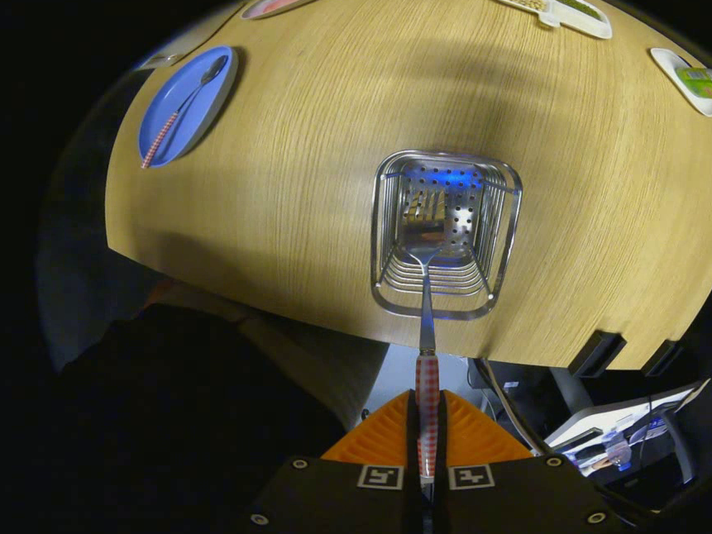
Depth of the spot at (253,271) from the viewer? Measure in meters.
0.301
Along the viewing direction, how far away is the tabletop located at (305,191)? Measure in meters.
0.243
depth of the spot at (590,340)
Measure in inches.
8.6
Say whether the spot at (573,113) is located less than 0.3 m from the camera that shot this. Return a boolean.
True
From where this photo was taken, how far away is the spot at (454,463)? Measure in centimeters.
6.2
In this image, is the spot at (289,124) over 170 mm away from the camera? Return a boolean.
True
